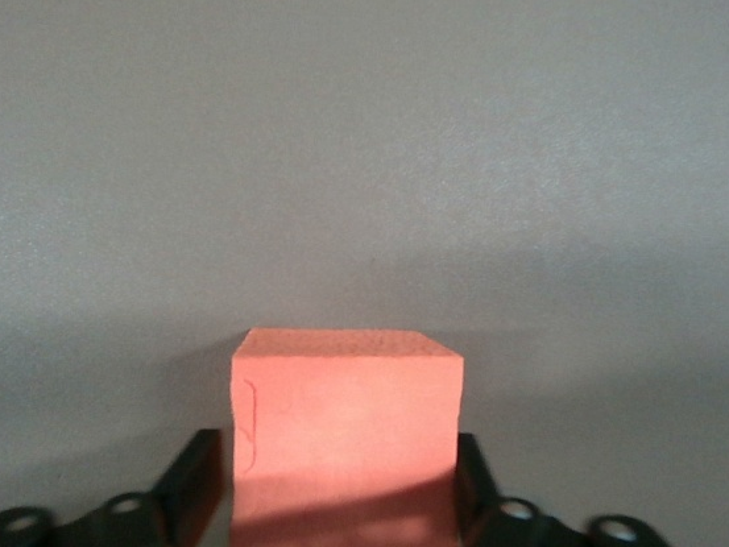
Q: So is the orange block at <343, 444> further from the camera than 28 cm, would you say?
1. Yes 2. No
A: 2. No
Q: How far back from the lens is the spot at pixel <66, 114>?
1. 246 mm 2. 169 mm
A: 2. 169 mm
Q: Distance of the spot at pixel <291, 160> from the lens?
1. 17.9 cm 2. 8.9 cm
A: 1. 17.9 cm
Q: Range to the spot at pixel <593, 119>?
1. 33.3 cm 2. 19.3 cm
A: 2. 19.3 cm
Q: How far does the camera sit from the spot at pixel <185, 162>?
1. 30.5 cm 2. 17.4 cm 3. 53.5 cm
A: 2. 17.4 cm
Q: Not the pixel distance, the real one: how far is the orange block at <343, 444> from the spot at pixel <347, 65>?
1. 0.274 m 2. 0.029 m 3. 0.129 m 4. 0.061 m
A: 3. 0.129 m
